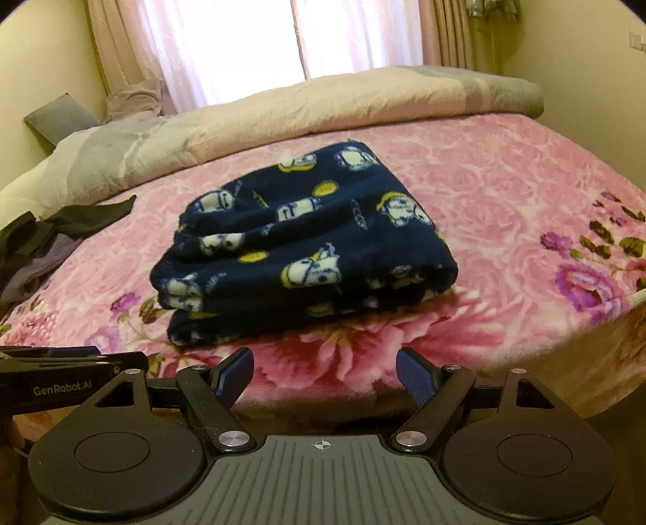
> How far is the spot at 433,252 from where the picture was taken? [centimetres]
26.1 cm
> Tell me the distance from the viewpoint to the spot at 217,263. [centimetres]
30.2 cm
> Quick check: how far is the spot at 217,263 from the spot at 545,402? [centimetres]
30.0 cm
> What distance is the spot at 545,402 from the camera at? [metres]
0.063 m
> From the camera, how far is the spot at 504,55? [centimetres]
139.5 cm
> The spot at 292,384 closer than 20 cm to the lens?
nope
